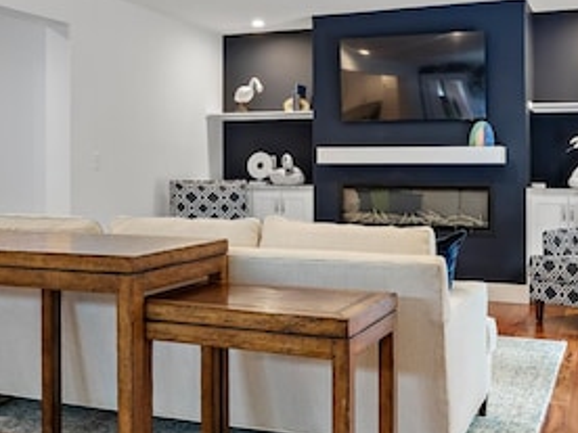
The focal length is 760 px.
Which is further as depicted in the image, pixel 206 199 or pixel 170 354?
pixel 206 199

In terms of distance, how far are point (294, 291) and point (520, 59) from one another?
450cm

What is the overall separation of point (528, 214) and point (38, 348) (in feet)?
13.8

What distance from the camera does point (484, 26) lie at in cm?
603

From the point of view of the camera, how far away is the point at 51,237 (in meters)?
2.54

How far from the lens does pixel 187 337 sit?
189 centimetres

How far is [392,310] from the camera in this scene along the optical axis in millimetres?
2040

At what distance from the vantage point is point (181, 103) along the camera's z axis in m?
6.94

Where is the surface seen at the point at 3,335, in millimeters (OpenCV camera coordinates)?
(-1086, 459, 2958)

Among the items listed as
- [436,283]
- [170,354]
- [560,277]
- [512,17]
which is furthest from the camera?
[512,17]

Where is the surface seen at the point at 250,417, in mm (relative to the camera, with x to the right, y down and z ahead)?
(-126, 671, 2519)

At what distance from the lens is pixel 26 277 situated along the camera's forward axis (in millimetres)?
2080

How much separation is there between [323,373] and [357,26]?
4.70 meters

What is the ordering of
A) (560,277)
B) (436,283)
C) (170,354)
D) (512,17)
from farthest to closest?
(512,17) > (560,277) > (170,354) > (436,283)

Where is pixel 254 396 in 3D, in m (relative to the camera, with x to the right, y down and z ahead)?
(-0.11, 0.59, 2.49)

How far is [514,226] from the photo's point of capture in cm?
606

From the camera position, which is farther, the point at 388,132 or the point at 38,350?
the point at 388,132

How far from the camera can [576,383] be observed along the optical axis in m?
3.56

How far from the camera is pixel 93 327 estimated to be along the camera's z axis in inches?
107

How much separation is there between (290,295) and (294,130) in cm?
554

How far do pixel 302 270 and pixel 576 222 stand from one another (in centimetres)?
403

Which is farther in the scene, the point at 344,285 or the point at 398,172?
the point at 398,172

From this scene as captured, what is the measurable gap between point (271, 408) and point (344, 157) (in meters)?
4.21
